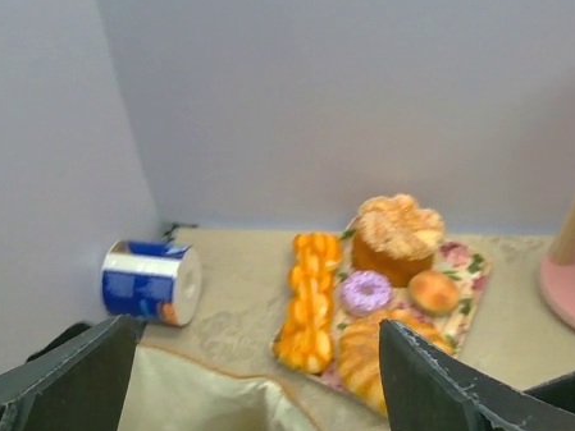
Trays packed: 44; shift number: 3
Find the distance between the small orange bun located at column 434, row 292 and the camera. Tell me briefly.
0.644m or so.
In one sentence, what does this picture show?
Several bread and pastry items sit on a patterned mat on a light surface, with a blue-and-white cylinder lying to the left and dark gripper fingers in the foreground.
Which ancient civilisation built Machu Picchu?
Machu Picchu was built by the Inca.
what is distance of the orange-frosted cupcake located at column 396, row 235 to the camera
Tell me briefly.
It's 0.657m away.
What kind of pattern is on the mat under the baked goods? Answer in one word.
Floral
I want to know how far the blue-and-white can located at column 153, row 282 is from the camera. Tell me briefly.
I'd say 0.611m.
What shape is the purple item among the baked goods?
It is ring-shaped.
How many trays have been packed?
44 trays have been packed.
